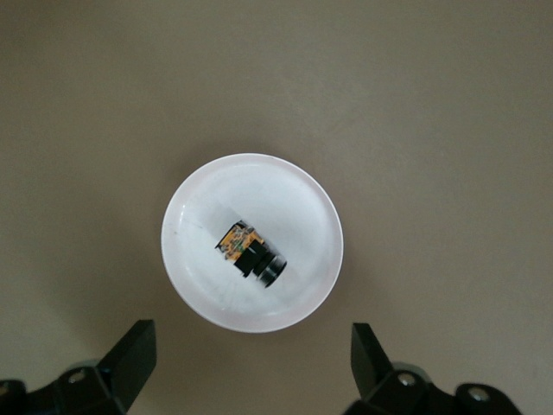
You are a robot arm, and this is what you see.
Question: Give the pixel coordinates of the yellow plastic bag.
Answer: not visible

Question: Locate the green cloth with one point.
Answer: not in this picture

